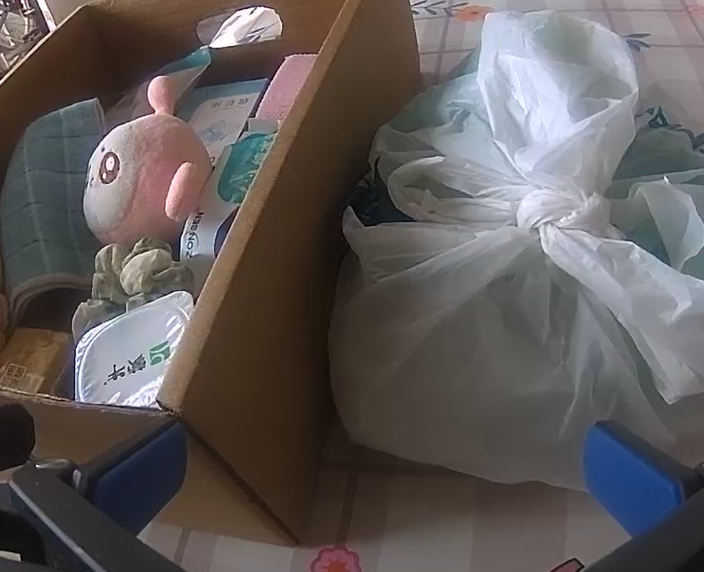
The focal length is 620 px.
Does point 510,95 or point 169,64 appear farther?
point 169,64

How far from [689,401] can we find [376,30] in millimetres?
272

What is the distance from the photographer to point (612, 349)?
216 mm

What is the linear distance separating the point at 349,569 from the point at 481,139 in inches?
7.92

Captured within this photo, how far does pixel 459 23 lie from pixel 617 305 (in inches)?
16.94

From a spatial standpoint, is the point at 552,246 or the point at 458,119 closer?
the point at 552,246

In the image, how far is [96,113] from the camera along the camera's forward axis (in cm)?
42.8

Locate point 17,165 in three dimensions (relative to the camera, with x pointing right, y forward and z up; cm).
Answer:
(-24.6, 40.4, 8.7)

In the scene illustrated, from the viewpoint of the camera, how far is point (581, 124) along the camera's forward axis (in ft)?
0.802

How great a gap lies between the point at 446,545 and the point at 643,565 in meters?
0.209

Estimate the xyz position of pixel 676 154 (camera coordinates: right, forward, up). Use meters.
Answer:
(0.151, 0.257, 0.061)

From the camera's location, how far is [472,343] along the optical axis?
0.237 metres

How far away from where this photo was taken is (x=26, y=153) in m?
0.407

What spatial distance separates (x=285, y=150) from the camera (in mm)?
247

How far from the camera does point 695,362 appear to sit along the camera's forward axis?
208 millimetres

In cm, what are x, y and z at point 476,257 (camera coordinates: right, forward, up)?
(4.9, 24.0, 1.1)

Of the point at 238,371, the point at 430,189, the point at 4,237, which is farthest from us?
the point at 4,237

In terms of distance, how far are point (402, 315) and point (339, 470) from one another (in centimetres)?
9.0

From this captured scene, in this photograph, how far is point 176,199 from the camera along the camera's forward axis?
33.9 cm

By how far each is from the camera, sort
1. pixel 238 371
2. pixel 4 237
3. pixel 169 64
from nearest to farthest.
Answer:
pixel 238 371 < pixel 4 237 < pixel 169 64

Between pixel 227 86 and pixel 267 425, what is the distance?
34.6cm

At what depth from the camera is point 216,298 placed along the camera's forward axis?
205 mm
